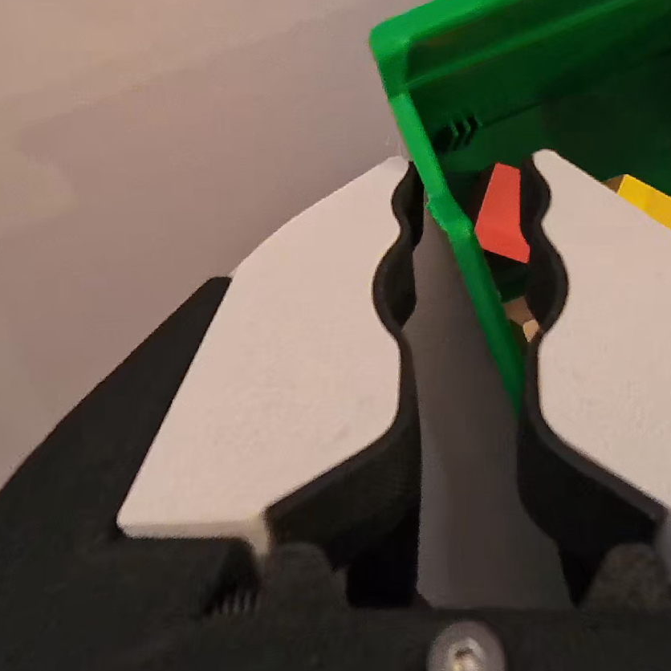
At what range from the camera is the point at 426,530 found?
0.219 m

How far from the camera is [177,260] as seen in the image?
0.210m

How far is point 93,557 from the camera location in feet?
0.231

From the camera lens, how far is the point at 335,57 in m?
0.199

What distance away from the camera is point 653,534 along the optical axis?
62mm

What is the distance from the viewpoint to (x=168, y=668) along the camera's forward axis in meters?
0.058

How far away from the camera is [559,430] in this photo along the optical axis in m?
0.071
